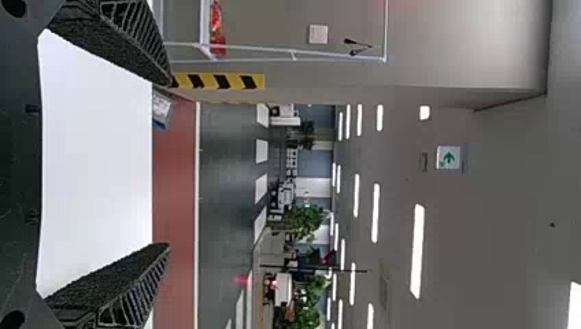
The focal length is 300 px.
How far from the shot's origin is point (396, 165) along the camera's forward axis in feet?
16.853

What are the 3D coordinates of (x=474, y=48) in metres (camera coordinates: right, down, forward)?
(1.230, -0.766, 1.965)

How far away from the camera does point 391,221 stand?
17.439ft

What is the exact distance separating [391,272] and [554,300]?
3484mm

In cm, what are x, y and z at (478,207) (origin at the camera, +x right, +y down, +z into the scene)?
(171.3, 40.5, 268.1)

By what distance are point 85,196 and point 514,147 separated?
2.712 metres

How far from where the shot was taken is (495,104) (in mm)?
2444

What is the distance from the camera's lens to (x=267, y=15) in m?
2.037

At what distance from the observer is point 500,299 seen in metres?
2.338

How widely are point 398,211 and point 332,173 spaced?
285.12 inches

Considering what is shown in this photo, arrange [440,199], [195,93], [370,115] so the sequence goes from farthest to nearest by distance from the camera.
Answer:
[370,115] → [440,199] → [195,93]

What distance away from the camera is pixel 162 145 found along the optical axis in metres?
2.356

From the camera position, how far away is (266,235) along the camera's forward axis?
8.087m

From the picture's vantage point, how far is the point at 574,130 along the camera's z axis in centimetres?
174.6

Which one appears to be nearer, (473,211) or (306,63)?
(306,63)

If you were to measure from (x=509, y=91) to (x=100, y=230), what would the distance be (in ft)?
7.994

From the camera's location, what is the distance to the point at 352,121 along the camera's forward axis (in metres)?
9.596

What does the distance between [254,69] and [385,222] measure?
449.8 cm

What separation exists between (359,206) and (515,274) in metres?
5.839

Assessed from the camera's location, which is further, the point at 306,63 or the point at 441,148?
the point at 441,148

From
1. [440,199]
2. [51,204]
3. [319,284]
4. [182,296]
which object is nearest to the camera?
[51,204]

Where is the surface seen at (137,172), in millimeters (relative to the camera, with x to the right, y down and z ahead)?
(-263, 15, 509)
